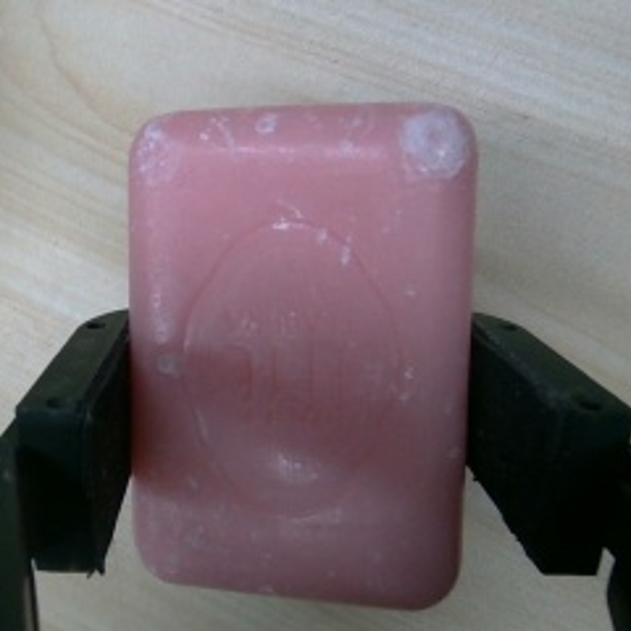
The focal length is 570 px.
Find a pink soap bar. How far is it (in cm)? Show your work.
Pixel: (301, 203)
Endpoints: (302, 109), (302, 595)
Apparent size = 595 - 109 = 486 px
Actual size ≈ 7.1 cm
Distance from the camera = focal length · actual size / apparent size = 570 · 7.1 / 486 = 8.3 cm
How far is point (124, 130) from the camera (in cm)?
14.0
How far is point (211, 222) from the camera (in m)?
0.081
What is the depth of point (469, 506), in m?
0.131
